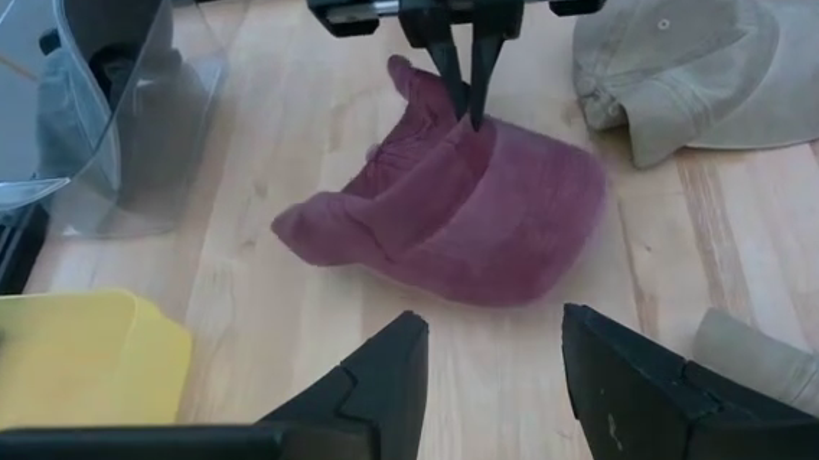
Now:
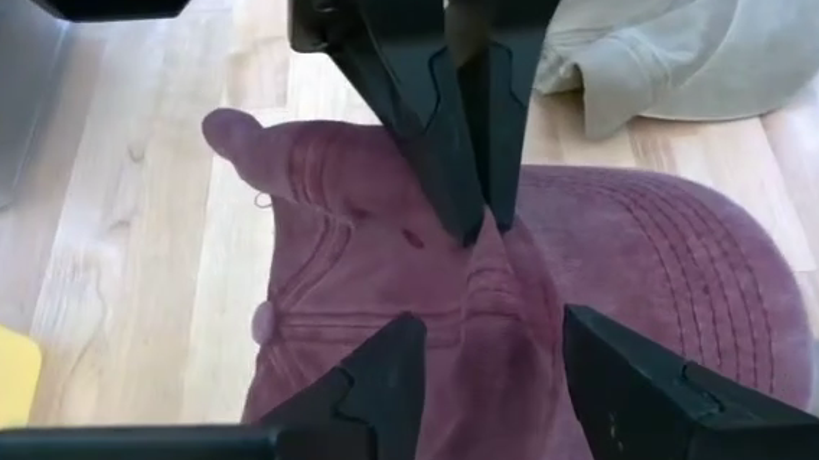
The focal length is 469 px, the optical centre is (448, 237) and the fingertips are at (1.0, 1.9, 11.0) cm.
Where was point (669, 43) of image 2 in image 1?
[709, 81]
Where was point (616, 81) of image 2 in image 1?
[658, 117]
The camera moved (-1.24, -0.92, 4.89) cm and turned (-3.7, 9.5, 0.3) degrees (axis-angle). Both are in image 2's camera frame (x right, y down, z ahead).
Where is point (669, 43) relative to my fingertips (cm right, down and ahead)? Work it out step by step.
In image 1: (709, 81)
Lens distortion: small
With the camera's turn undone = (709, 81) rotated by (3.7, -9.5, -0.3) degrees = (619, 58)
Disparity in x = 619 - 669 = -50 px
Pixels from centre = 619 - 448 = 171 px
Depth = (focal length × move right - pixels from centre × move ahead) / disparity = (469 × (-1.24) - 171 × 4.89) / (-50) = (-581.56 - 836.19) / (-50) = -1417.75 / (-50) = 28.4 cm
Right of the camera ≈ 13.6 cm
Down from the camera ≈ -11.8 cm
Offset = (right, down, depth) - fingertips = (13.6, -11.8, 28.4) - (1.0, 1.9, 11.0) = (12.6, -13.7, 17.4) cm
Between the fingers? no
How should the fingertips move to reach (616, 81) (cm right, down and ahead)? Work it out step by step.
In image 1: (658, 117)
Lens distortion: small
With the camera's turn undone = (658, 117) rotated by (3.7, -9.5, -0.3) degrees = (573, 91)
Disparity in x = 573 - 616 = -43 px
Pixels from centre = 573 - 448 = 125 px
Depth = (focal length × move right - pixels from centre × move ahead) / disparity = (469 × (-1.24) - 125 × 4.89) / (-43) = (-581.56 - 611.25) / (-43) = -1192.81 / (-43) = 27.7 cm
Right of the camera = (x - centre x) × depth / focal length = (616 - 448) × 27.7 / 469 = 9.9 cm
Down from the camera = (y - centre y) × depth / focal length = (81 - 237) × 27.7 / 469 = -9.2 cm
Offset = (right, down, depth) - fingertips = (9.9, -9.2, 27.7) - (1.0, 1.9, 11.0) = (8.9, -11.1, 16.7) cm
Between the fingers? no
